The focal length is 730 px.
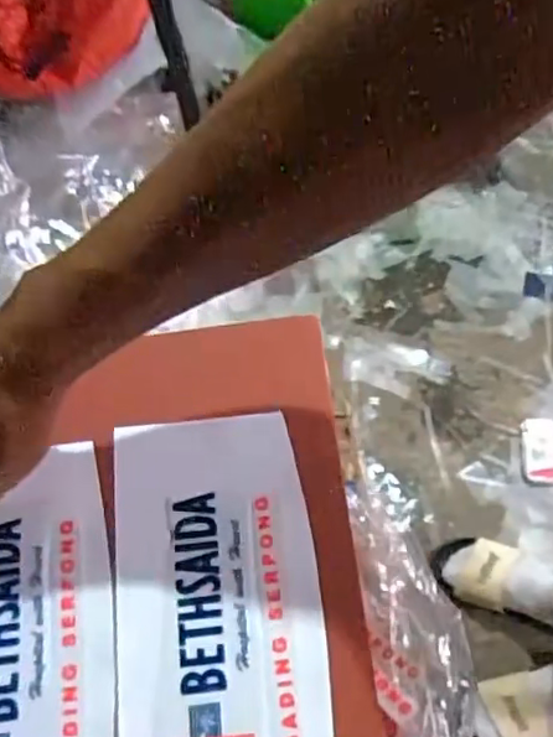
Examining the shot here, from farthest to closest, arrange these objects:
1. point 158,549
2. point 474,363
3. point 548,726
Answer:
point 474,363
point 548,726
point 158,549

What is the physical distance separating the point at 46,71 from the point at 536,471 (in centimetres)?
109.2

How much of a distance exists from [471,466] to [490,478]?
0.125ft

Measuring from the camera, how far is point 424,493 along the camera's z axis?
1231mm

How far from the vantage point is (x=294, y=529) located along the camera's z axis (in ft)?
1.312

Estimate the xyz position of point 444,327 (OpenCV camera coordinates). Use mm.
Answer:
(319, -69, 1378)

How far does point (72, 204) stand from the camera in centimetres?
154.7

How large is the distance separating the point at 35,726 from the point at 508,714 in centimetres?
87.5

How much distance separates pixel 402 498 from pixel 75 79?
941 mm

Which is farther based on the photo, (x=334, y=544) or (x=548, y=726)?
(x=548, y=726)

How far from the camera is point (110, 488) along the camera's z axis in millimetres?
424

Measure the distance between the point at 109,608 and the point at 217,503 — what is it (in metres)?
0.080

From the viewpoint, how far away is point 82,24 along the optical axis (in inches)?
55.18

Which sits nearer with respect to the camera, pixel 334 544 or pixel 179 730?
pixel 179 730

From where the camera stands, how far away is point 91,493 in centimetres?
42.0

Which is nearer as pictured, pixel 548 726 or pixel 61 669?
pixel 61 669

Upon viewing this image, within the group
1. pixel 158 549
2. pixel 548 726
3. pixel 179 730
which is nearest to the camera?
pixel 179 730

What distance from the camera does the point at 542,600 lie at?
106.4 centimetres

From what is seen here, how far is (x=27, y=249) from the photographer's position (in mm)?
1403

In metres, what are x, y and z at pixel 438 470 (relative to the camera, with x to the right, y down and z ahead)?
(0.284, 0.183, 1.246)

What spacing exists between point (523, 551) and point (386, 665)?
0.775 meters

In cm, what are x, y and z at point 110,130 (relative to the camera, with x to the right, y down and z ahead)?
(-30.6, -43.6, 147.9)

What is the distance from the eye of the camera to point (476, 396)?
129.1cm
